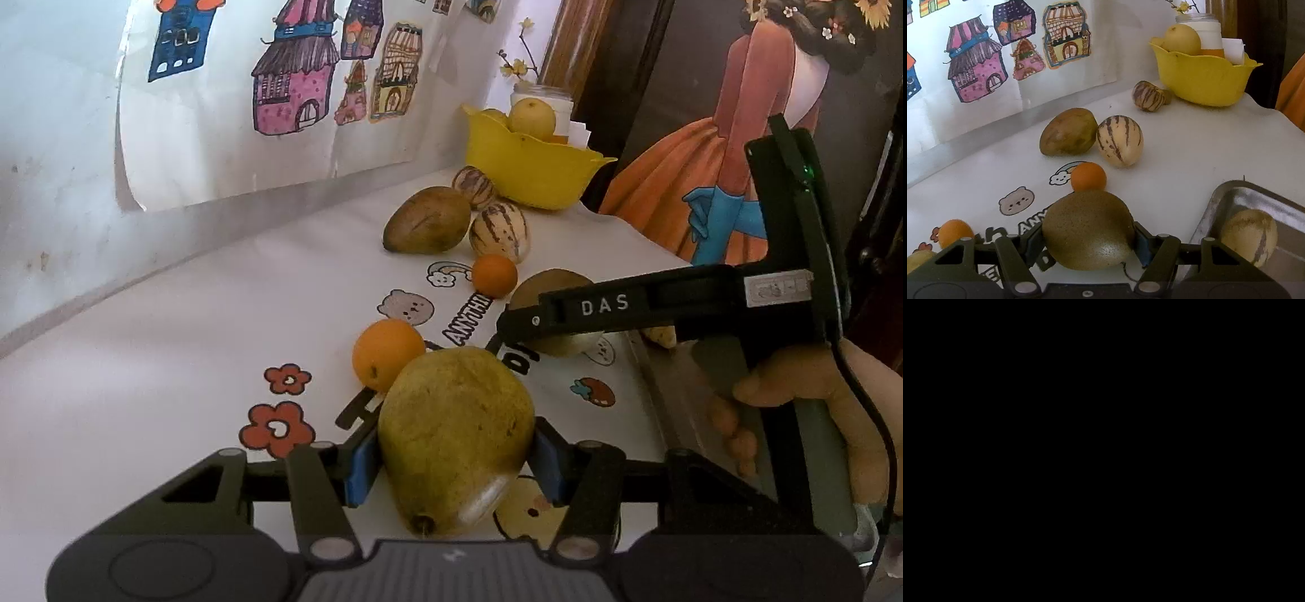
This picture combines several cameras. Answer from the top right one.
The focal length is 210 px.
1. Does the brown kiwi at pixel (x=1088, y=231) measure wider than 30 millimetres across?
yes
